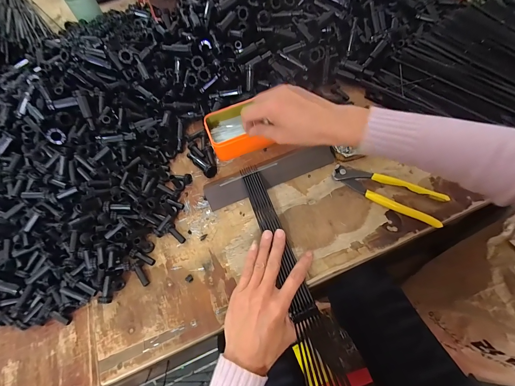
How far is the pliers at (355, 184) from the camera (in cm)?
41.4
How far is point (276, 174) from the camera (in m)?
0.436
